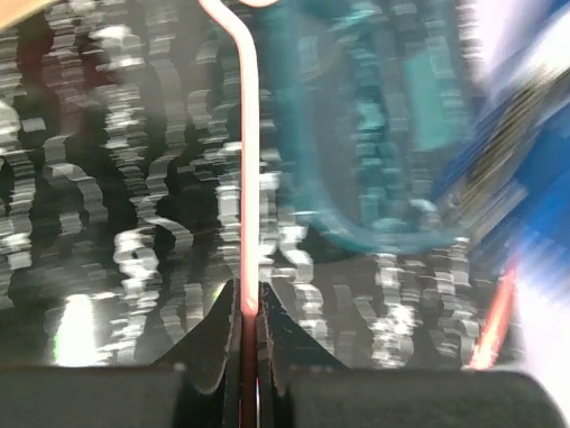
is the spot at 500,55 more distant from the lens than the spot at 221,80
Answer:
Yes
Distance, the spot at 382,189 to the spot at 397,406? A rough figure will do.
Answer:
Estimated: 54 cm.
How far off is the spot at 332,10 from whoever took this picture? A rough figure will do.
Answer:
It's about 56 cm away.
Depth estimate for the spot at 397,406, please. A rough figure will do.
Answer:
Roughly 3 cm.
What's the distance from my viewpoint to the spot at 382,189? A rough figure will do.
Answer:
It's roughly 55 cm from the lens.
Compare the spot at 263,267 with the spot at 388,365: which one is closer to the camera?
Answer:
The spot at 263,267 is closer.
